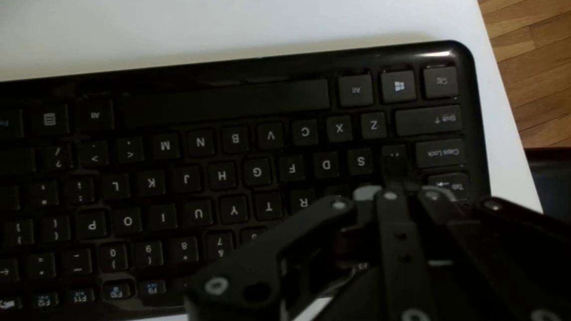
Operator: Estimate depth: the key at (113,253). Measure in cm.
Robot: The depth is 19.7 centimetres.
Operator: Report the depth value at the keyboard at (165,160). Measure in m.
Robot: Roughly 0.197 metres.
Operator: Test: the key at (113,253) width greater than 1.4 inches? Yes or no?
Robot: no
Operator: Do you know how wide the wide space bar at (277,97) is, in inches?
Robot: Best guess: 0.7 inches.
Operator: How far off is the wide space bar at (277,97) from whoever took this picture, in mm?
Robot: Roughly 199 millimetres.
